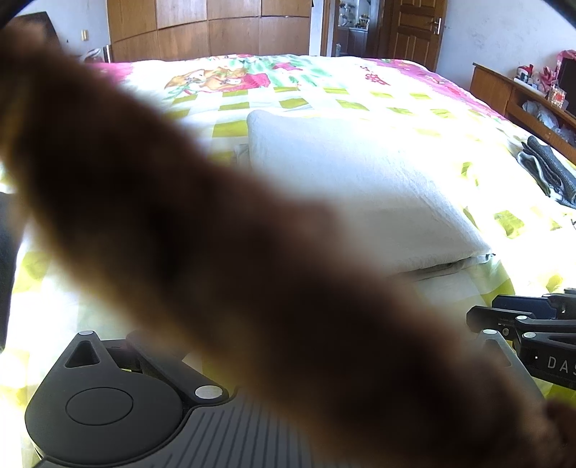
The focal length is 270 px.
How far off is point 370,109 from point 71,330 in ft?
1.851

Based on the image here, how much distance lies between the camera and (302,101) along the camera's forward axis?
46.2 centimetres

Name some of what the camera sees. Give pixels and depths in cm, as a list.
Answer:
- towel (360, 187): 23.8 cm

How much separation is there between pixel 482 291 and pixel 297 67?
0.839 meters

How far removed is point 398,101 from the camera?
51.7 centimetres

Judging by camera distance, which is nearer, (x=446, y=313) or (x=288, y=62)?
(x=446, y=313)

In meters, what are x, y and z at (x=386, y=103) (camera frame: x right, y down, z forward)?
(0.213, -0.316, 0.500)

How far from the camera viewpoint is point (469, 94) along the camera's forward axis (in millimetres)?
836

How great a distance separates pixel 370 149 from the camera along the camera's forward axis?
0.936ft

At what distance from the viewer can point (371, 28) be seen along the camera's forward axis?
2.754m

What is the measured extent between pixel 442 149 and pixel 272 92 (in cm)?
36.5

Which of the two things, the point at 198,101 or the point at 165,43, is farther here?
the point at 165,43

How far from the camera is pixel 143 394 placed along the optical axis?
2.15 inches

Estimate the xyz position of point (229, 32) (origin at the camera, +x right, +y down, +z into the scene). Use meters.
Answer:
(-0.489, -1.780, 1.646)

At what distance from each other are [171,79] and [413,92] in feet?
2.353

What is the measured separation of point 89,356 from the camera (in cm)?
7.5

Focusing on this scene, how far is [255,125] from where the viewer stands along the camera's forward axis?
240 mm

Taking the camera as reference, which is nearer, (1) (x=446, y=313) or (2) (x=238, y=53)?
(1) (x=446, y=313)
